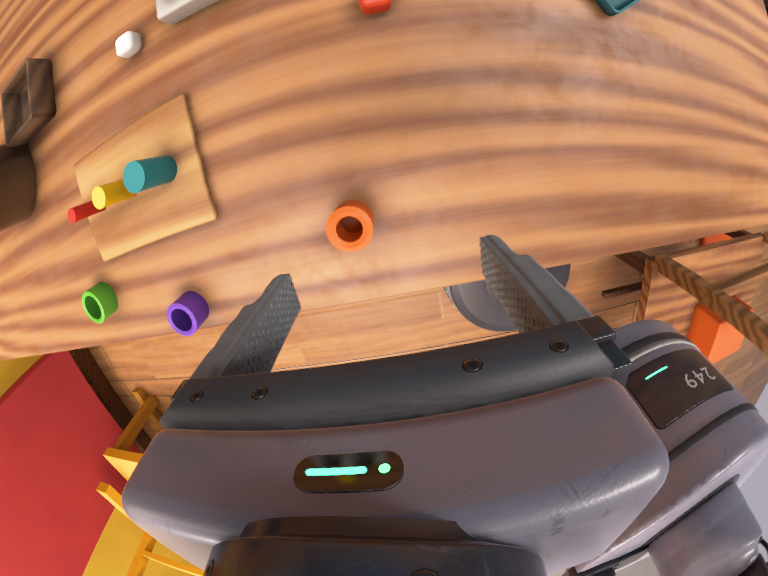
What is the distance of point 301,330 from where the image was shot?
1.343 m

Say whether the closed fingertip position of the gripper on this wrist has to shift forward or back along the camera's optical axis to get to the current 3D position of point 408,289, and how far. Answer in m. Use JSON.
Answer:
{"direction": "forward", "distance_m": 0.125}

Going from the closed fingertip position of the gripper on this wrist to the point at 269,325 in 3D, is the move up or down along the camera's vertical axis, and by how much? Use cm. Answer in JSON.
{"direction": "down", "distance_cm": 2.6}

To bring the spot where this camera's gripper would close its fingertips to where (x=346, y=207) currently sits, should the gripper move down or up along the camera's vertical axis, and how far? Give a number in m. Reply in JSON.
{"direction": "up", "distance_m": 0.055}

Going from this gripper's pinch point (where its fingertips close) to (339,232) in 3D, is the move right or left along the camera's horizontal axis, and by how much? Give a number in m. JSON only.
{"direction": "left", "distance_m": 0.038}

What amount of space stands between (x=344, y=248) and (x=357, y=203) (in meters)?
0.039

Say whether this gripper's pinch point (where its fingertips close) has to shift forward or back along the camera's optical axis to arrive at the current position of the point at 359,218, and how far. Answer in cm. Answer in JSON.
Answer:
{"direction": "forward", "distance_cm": 6.5}

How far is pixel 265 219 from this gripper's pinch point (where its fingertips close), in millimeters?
156

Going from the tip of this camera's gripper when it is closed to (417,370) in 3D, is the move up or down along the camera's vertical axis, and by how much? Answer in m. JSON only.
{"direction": "down", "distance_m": 0.026}

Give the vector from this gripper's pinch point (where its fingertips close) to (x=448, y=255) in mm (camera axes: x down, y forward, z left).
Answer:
(-22, 110, -58)

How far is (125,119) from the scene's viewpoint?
230 millimetres

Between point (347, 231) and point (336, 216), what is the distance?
38mm

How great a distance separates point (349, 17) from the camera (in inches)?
8.01

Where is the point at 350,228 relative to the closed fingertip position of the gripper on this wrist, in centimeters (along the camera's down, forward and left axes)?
(-4.4, 9.8, 3.1)

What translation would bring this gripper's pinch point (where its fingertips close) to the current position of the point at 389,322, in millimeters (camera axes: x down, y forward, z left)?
(149, 1133, -21)

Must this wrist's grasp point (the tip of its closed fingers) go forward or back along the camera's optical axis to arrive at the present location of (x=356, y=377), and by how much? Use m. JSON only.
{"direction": "back", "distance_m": 0.114}

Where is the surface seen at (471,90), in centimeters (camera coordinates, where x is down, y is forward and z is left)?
(-16.5, 23.0, -7.3)

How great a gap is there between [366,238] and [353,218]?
3.5 cm

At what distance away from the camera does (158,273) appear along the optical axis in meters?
0.306

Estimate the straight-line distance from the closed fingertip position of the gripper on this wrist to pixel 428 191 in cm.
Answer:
11.9
